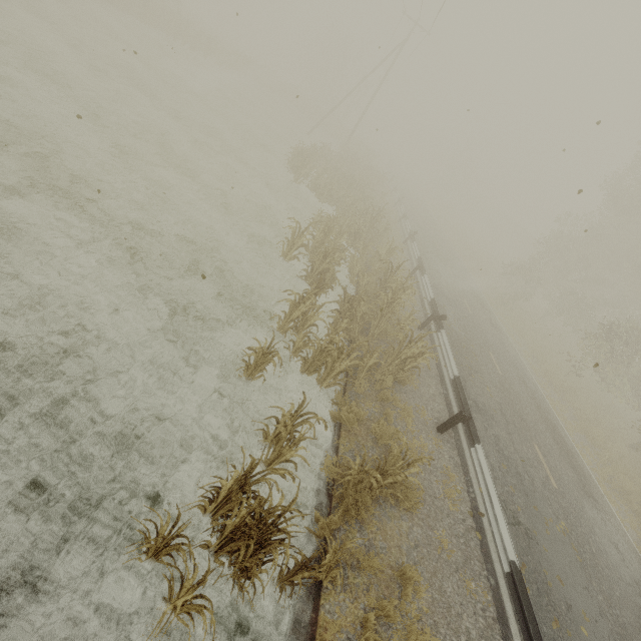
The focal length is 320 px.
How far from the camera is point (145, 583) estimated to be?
12.9 feet

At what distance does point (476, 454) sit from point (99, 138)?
577 inches

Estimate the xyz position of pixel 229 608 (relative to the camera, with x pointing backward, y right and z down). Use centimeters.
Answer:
(-421, -119, 378)

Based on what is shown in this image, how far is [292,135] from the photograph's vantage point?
94.9ft

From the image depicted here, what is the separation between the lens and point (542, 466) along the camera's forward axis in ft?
33.2

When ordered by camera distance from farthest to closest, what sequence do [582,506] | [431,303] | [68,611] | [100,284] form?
[431,303], [582,506], [100,284], [68,611]

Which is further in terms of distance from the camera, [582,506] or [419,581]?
[582,506]

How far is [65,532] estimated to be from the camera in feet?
12.6

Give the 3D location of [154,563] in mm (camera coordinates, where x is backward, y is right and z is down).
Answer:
(-3969, -2053, 3008)

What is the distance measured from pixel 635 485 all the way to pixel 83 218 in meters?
22.5

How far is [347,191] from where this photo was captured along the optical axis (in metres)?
18.4

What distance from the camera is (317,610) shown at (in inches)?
177

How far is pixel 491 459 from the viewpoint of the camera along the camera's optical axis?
8.89 m

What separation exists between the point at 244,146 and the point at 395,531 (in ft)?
65.8

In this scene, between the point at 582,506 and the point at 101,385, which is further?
the point at 582,506

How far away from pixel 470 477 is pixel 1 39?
20.7m

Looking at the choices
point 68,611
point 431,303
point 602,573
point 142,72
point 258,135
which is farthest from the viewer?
point 258,135

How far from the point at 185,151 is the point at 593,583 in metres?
19.2

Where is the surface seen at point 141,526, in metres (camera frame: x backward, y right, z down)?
(-4.29, -2.39, 2.75)

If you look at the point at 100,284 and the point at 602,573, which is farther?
the point at 602,573

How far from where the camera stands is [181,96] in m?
18.6
